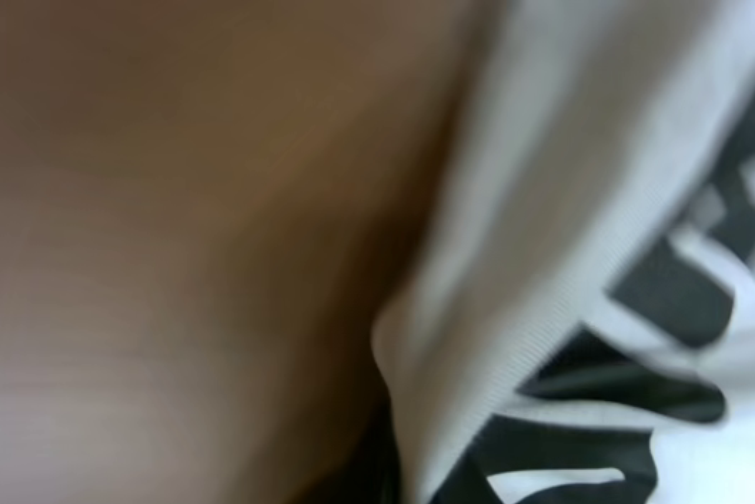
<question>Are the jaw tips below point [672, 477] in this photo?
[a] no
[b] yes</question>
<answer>[a]</answer>
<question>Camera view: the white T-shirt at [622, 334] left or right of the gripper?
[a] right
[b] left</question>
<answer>[a]</answer>
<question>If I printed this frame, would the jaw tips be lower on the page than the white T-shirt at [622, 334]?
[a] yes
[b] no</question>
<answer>[a]</answer>
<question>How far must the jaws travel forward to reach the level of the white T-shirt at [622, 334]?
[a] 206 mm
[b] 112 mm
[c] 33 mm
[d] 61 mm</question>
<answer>[c]</answer>
